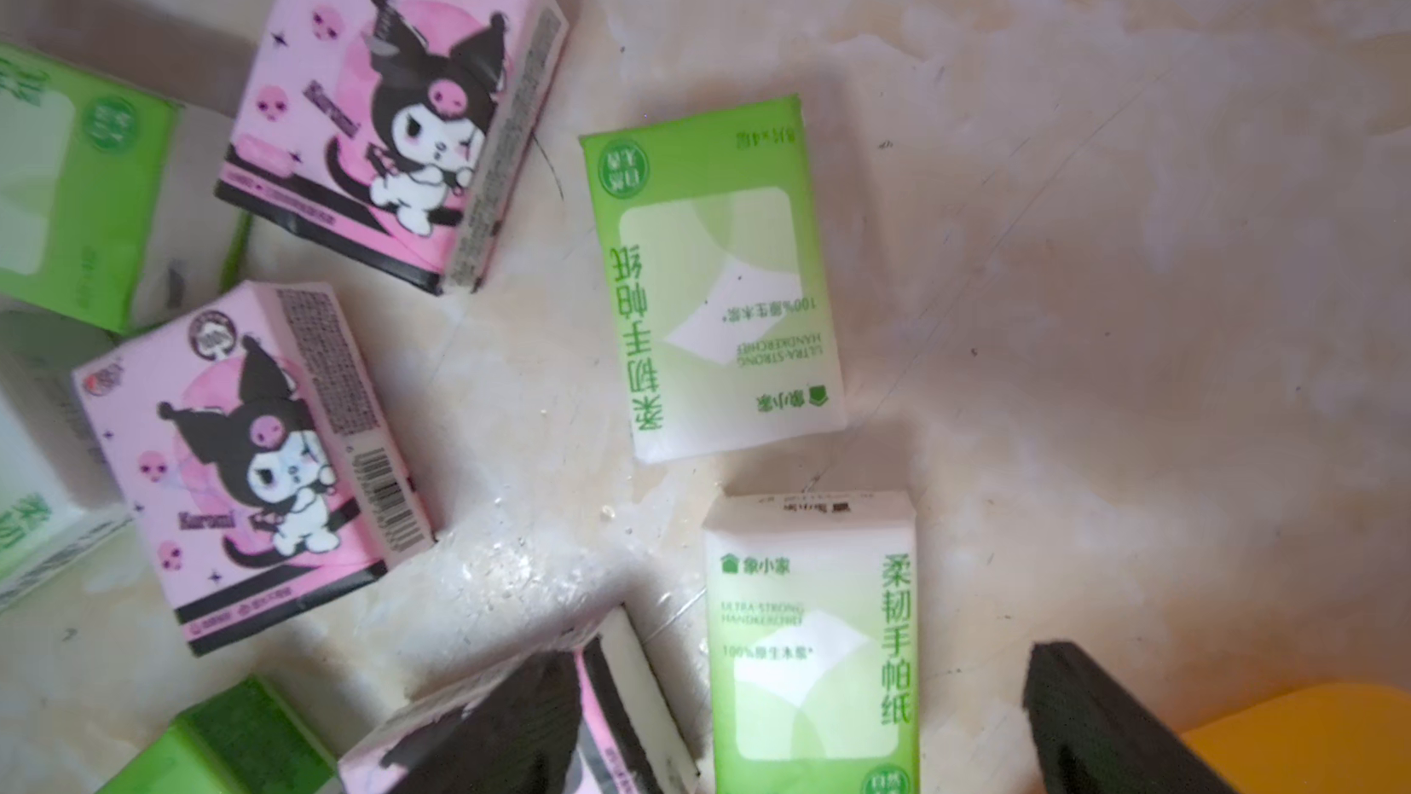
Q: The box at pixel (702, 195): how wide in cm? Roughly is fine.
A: Best guess: 5 centimetres.
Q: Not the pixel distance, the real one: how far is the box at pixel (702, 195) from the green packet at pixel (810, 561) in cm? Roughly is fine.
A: The distance is about 8 centimetres.
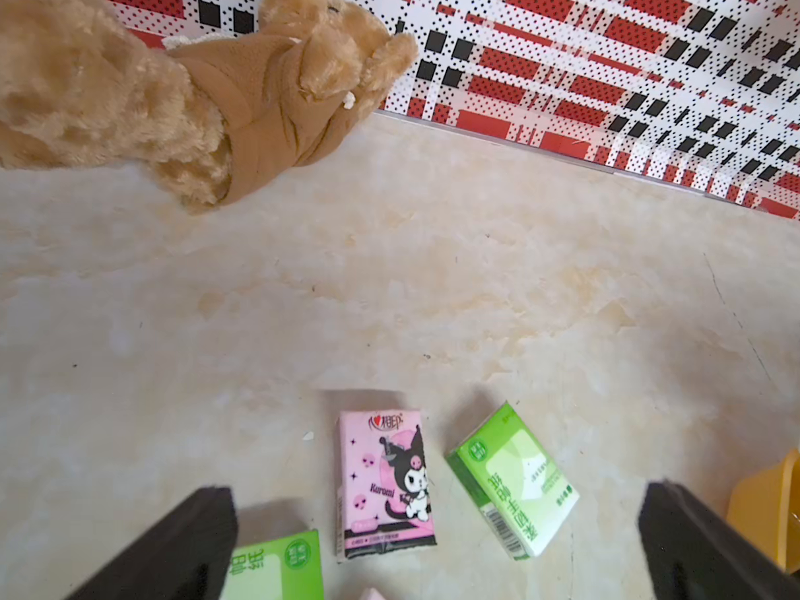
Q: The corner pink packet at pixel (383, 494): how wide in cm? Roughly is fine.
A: Best guess: 5 centimetres.
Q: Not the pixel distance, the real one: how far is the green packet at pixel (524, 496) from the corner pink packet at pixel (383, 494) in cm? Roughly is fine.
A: The distance is about 9 centimetres.
